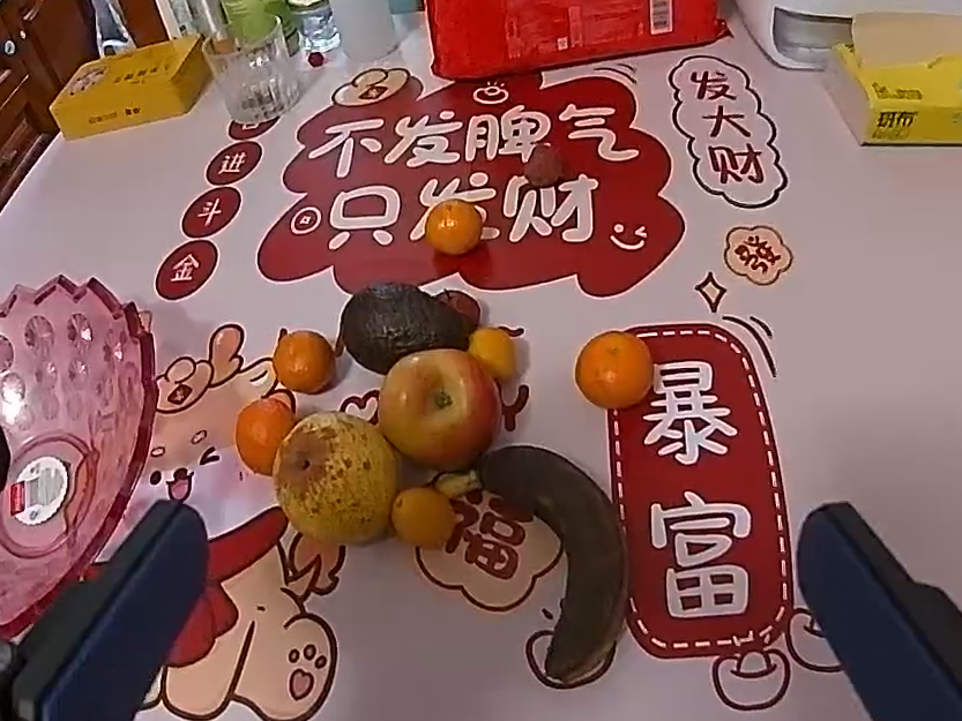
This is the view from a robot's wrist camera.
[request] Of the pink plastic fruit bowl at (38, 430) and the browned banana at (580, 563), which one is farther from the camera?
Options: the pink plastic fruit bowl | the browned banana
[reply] the pink plastic fruit bowl
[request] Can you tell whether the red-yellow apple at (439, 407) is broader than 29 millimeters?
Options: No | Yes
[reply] Yes
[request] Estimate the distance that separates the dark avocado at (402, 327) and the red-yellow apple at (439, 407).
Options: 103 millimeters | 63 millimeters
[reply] 63 millimeters
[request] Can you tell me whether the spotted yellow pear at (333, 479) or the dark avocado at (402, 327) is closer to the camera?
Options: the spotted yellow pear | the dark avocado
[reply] the spotted yellow pear
